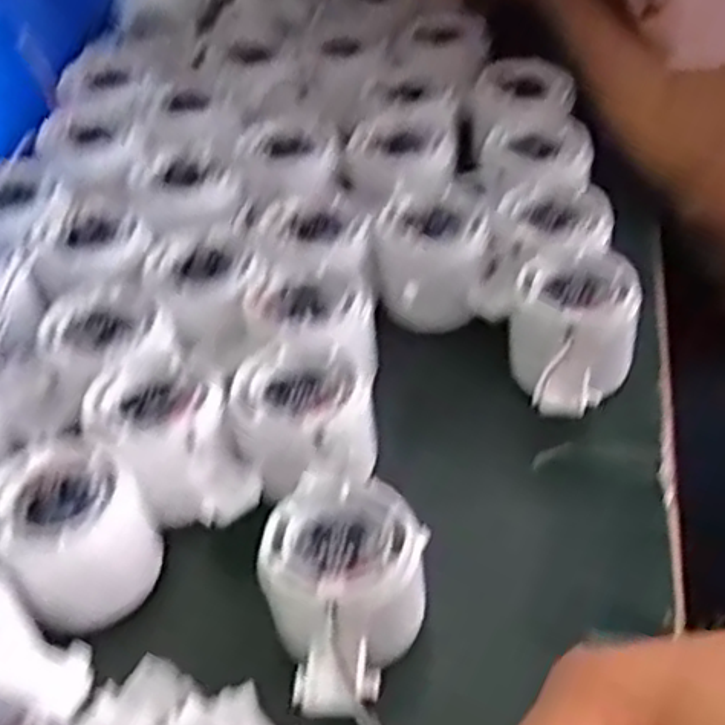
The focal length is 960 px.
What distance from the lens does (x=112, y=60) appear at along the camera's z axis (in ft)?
2.226

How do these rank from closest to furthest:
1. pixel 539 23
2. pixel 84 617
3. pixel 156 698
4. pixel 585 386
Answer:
pixel 156 698 → pixel 84 617 → pixel 585 386 → pixel 539 23

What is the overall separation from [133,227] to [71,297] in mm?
60

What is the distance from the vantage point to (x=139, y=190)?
546 millimetres

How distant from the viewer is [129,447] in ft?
1.305

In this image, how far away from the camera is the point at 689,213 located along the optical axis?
62.9 cm

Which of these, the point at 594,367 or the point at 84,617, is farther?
the point at 594,367

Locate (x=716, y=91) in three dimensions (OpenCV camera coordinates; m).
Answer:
(0.194, -0.145, 0.539)

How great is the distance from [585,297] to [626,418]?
0.194 feet

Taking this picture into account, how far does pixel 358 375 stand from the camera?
429 mm

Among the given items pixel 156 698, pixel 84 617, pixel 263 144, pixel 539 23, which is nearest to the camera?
pixel 156 698

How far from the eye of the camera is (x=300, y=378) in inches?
16.69

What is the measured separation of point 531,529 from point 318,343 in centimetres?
12.4

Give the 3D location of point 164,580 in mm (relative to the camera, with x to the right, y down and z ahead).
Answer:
(-84, 94, 411)

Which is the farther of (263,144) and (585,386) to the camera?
(263,144)

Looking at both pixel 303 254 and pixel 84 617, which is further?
pixel 303 254

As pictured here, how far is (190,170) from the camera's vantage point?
1.838 feet

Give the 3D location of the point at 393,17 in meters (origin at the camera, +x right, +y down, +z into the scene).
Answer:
(0.025, -0.225, 0.699)

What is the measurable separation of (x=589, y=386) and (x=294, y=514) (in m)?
0.155

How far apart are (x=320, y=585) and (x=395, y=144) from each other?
0.315m

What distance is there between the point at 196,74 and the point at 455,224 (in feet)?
0.774

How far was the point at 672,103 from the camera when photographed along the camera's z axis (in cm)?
55.4

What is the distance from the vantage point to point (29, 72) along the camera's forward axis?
624 millimetres
